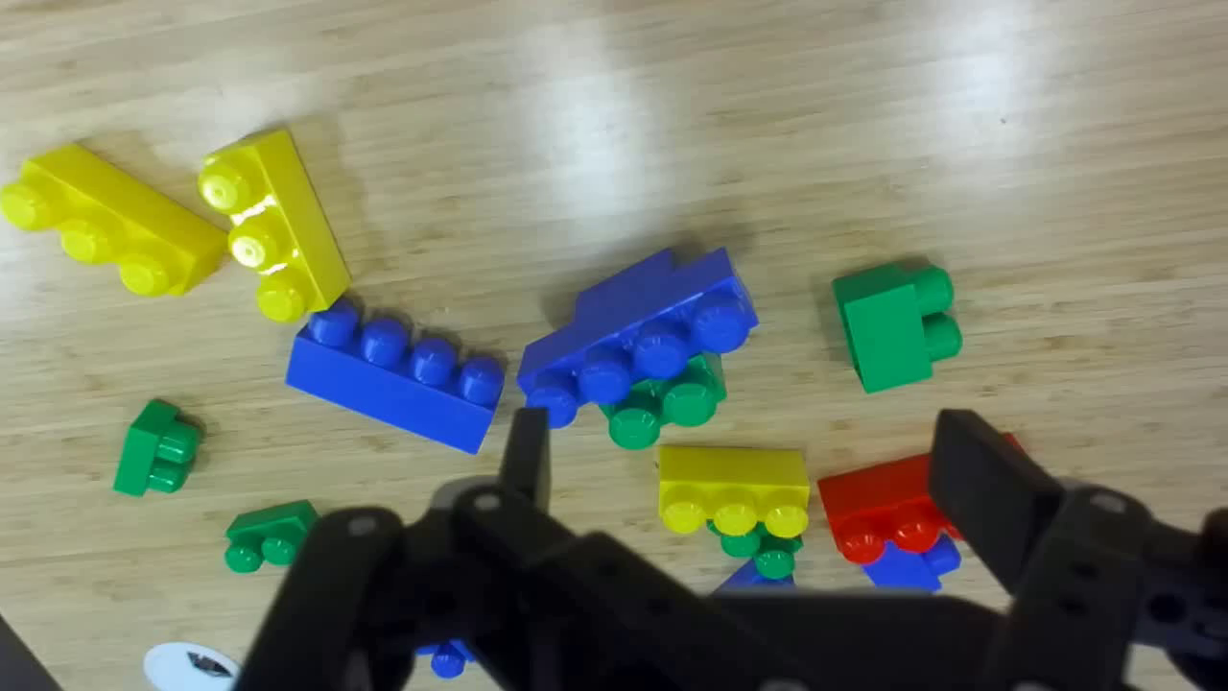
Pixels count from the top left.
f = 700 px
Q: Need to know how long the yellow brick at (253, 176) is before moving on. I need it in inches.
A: approximately 3.7 in
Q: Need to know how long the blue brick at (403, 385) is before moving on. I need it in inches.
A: approximately 5.0 in
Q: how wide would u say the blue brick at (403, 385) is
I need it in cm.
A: approximately 5.5 cm
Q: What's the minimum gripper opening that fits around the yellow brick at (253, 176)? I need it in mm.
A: approximately 55 mm
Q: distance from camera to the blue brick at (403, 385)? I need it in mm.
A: approximately 432 mm
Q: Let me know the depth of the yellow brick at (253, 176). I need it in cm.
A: approximately 36.3 cm
